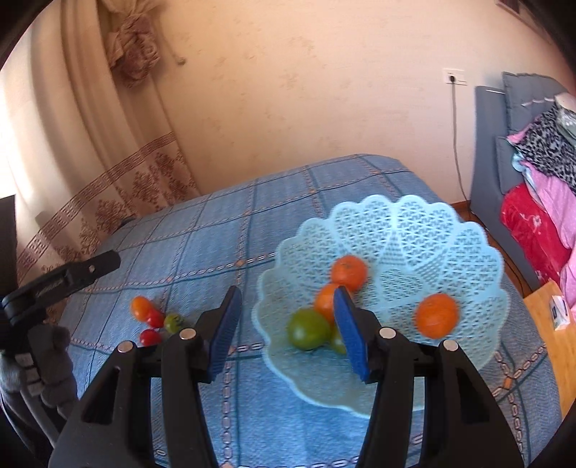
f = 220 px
[INFO] larger camera distance the spot at column 308, row 331 or the spot at column 188, row 338: The spot at column 308, row 331
[INFO] larger camera distance the spot at column 258, row 213 or the spot at column 126, row 177: The spot at column 126, row 177
[INFO] larger camera distance the spot at column 119, row 238 or the spot at column 396, row 206: The spot at column 119, row 238
[INFO] 3D distance between the spot at column 308, row 331 and the spot at column 258, row 213: 10.8in
[INFO] 3D dist the spot at column 188, row 338 to the spot at column 313, row 53: 43.3in
